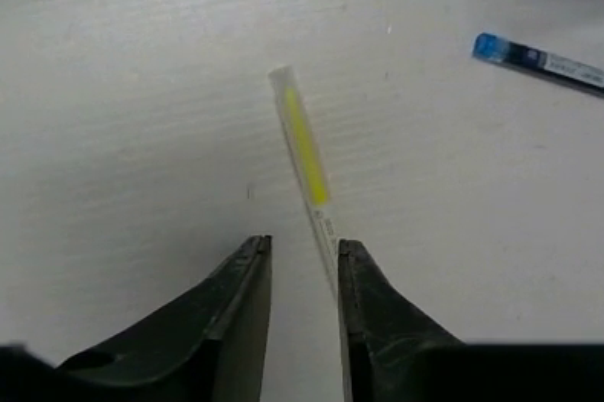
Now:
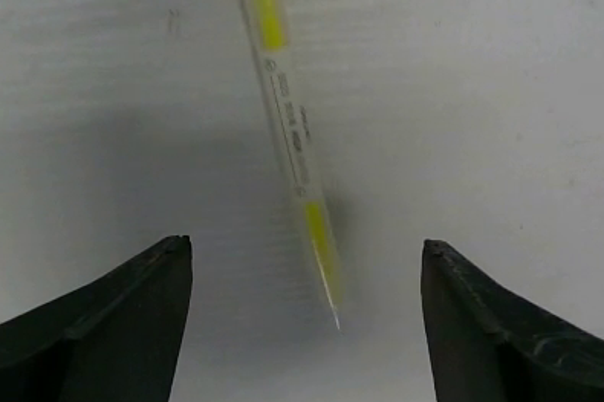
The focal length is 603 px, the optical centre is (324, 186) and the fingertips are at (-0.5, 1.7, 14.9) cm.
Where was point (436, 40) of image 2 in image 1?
[431, 184]
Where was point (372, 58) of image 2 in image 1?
[388, 202]
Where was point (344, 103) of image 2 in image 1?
[372, 235]
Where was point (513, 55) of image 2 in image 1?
[487, 189]
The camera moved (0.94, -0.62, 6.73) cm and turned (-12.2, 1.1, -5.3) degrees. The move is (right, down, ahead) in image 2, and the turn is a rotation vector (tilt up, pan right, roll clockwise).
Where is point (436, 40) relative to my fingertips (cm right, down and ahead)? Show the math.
In image 1: (431, 184)
Lens distortion: small
With the camera's turn undone = (431, 184) rotated by (12.2, -1.1, 5.3) degrees = (427, 64)
Shift in y = 64 − 40 = 24 px
Pixels from centre = 64 − 186 = -122 px
Depth = (focal length × move down − pixels from centre × move ahead) ÷ shift = (603 × (-0.62) − (-122) × 6.73) ÷ 24 = (-373.86 − (-821.06)) ÷ 24 = 447.2 ÷ 24 = 18.6 cm
Right of the camera = (x − centre x) × depth ÷ focal length = (436 − 324) × 18.6 ÷ 603 = 3.5 cm
Down from the camera = (y − centre y) × depth ÷ focal length = (40 − 186) × 18.6 ÷ 603 = -4.5 cm
Offset = (right, down, depth) − fingertips = (3.5, -4.5, 18.6) − (-0.5, 1.7, 14.9) = (4.0, -6.2, 3.7) cm
Between the fingers? no
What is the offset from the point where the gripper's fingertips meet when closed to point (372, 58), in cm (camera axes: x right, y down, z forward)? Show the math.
In image 1: (388, 202)
Lens distortion: small
With the camera's turn undone = (388, 202) rotated by (12.2, -1.1, 5.3) degrees = (381, 78)
Shift in y = 78 − 58 = 20 px
Pixels from centre = 78 − 186 = -108 px
Depth = (focal length × move down − pixels from centre × move ahead) ÷ shift = (603 × (-0.62) − (-108) × 6.73) ÷ 20 = (-373.86 − (-726.84)) ÷ 20 = 352.98 ÷ 20 = 17.6 cm
Right of the camera = (x − centre x) × depth ÷ focal length = (372 − 324) × 17.6 ÷ 603 = 1.4 cm
Down from the camera = (y − centre y) × depth ÷ focal length = (58 − 186) × 17.6 ÷ 603 = -3.7 cm
Offset = (right, down, depth) − fingertips = (1.4, -3.7, 17.6) − (-0.5, 1.7, 14.9) = (1.9, -5.4, 2.7) cm
Between the fingers? no
